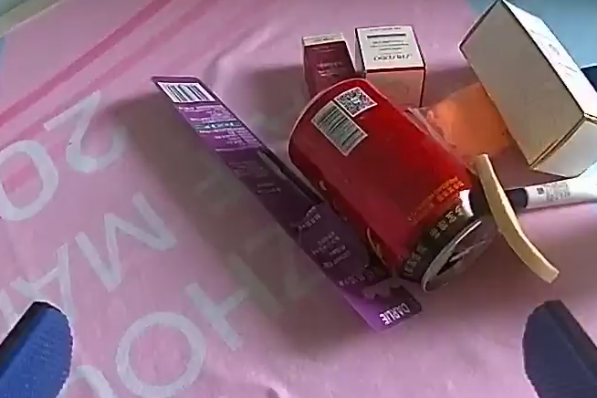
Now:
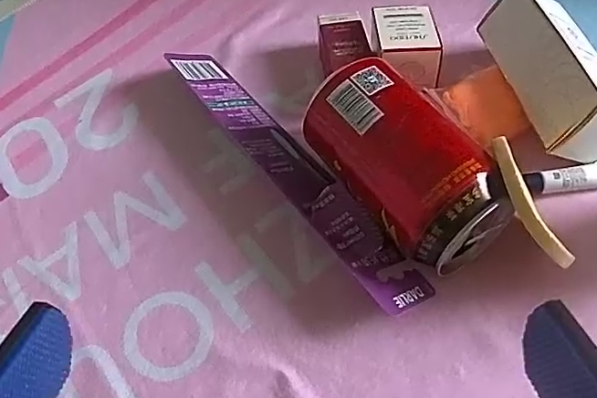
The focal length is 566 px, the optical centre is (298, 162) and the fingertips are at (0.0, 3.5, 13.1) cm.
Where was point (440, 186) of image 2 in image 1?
[424, 205]
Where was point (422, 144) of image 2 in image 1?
[406, 163]
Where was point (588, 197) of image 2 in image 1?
[572, 211]
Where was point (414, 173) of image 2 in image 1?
[399, 192]
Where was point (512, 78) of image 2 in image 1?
[495, 96]
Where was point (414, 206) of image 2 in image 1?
[400, 225]
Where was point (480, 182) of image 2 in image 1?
[463, 199]
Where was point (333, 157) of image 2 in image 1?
[319, 177]
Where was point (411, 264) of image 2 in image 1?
[397, 281]
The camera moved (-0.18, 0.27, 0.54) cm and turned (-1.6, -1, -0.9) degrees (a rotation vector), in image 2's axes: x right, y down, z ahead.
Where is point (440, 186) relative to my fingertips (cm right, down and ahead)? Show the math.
Match in image 1: (424, 205)
Lens distortion: small
Without the rotation = (424, 205) rotated by (1.6, 1, 0.9) degrees = (434, 191)
Parallax in x = 434 - 440 = -6 px, too small to triangulate
Depth ≈ 25.2 cm
Right of the camera ≈ 6.5 cm
Down from the camera ≈ 1.1 cm
From the fingertips = (right, down, depth) - fingertips = (6.5, 1.1, 25.2) - (0.0, 3.5, 13.1) = (6.5, -2.4, 12.1) cm
Between the fingers? no
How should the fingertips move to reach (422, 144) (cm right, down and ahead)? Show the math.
Match in image 1: (406, 163)
Lens distortion: small
Without the rotation = (406, 163) rotated by (1.6, 1, 0.9) degrees = (416, 149)
Parallax in x = 416 - 422 = -6 px, too small to triangulate
Depth ≈ 26.4 cm
Right of the camera = (x - centre x) · depth / focal length = (422 - 298) · 26.4 / 566 = 5.8 cm
Down from the camera = (y - centre y) · depth / focal length = (144 - 162) · 26.4 / 566 = -0.8 cm
From the fingertips = (right, down, depth) - fingertips = (5.8, -0.8, 26.4) - (0.0, 3.5, 13.1) = (5.8, -4.3, 13.3) cm
Between the fingers? no
